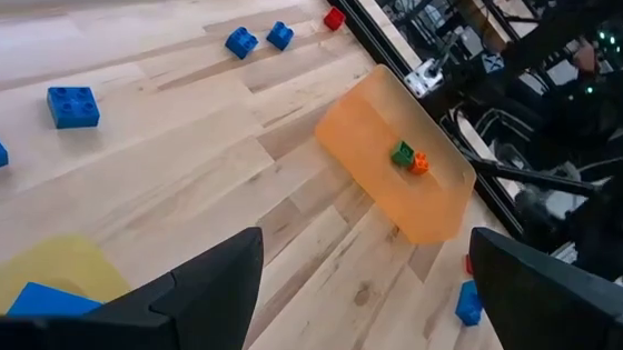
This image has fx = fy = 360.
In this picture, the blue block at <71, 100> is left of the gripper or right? left
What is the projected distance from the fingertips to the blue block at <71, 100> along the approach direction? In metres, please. 0.229 m
